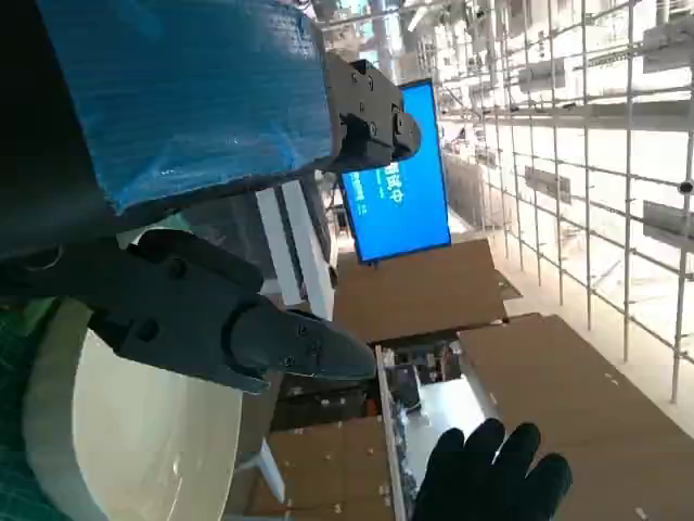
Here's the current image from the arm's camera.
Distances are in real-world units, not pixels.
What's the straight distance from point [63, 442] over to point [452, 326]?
About 3713 millimetres.
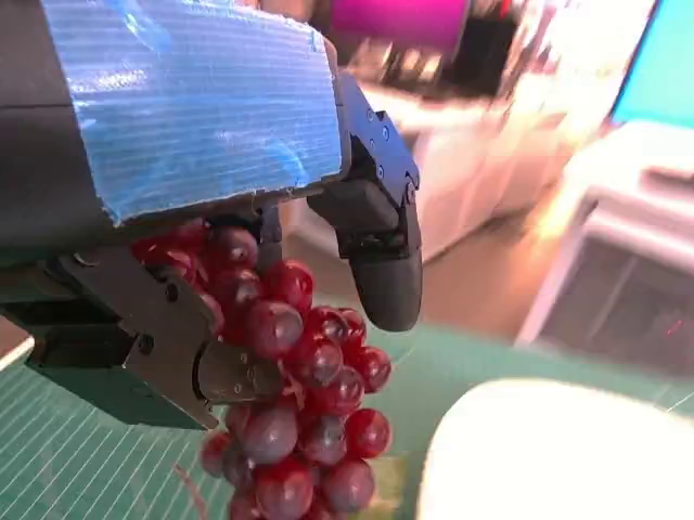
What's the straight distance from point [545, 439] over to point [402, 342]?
About 164 millimetres.
